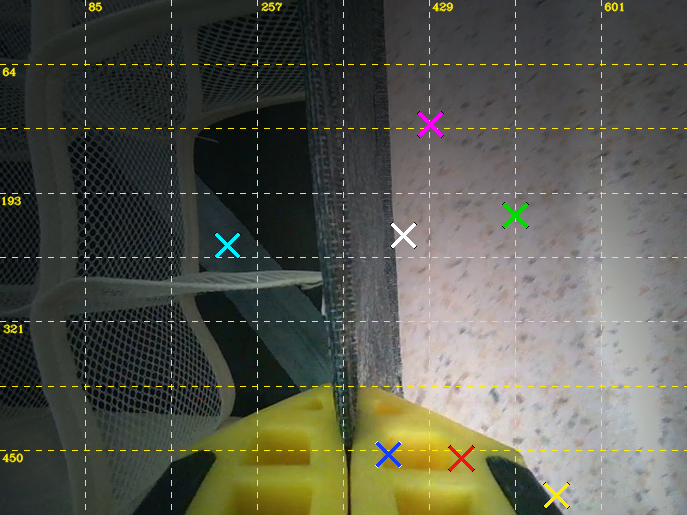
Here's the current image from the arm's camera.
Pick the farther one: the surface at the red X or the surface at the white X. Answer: the surface at the white X
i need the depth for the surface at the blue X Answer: roughly 69mm
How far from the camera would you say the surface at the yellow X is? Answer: roughly 152mm
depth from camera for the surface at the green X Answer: roughly 175mm
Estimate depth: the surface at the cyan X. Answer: roughly 197mm
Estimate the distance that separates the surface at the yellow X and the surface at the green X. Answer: roughly 108mm
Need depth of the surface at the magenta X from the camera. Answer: roughly 191mm
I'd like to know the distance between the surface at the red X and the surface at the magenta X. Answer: roughly 160mm
